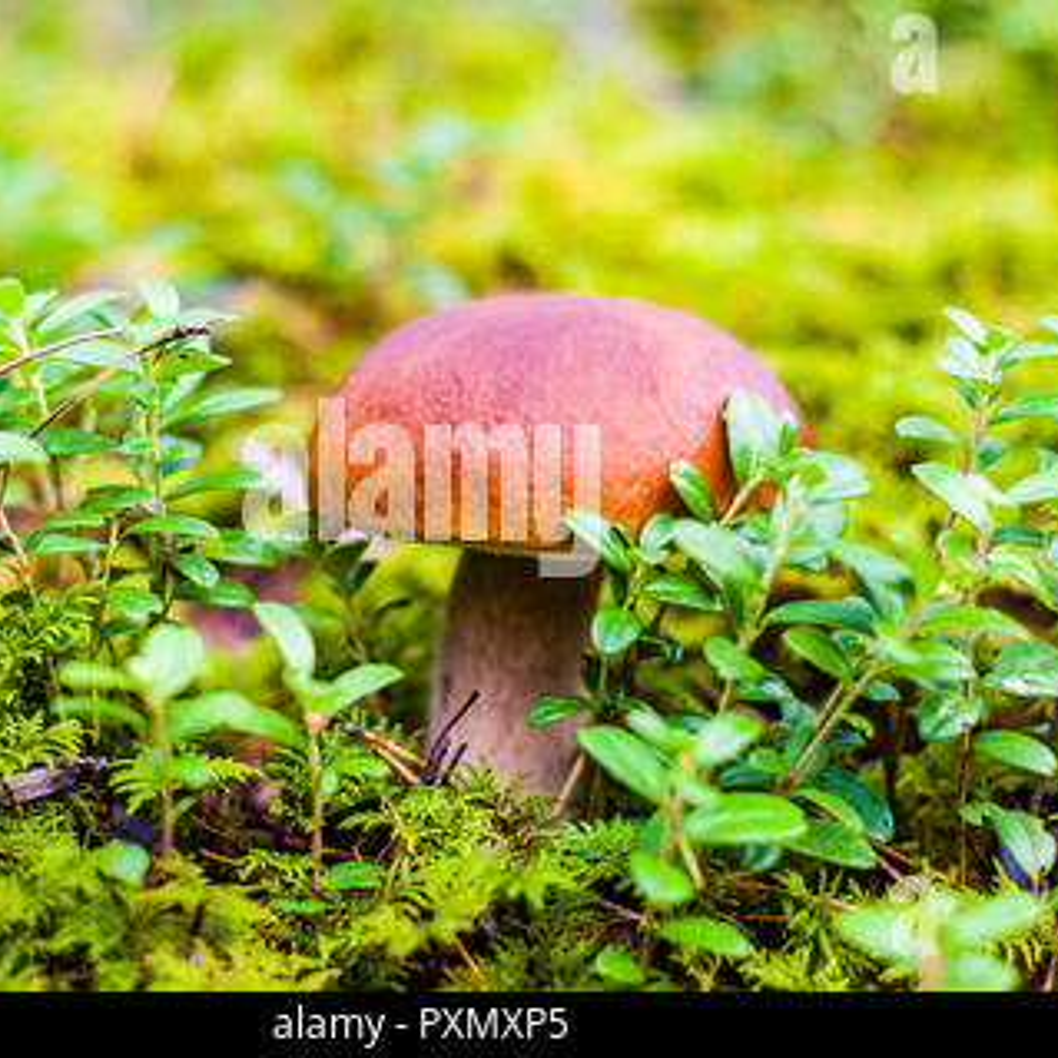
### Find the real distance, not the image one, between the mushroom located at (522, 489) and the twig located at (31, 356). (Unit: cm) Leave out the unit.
9.4

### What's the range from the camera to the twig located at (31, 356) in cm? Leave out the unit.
20.6

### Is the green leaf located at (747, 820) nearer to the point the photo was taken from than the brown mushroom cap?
yes

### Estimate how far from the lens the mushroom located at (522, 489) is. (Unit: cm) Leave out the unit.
20.9

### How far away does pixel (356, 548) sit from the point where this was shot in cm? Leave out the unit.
25.7

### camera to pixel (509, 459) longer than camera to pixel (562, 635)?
no

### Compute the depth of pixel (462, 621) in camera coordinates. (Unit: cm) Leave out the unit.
26.8

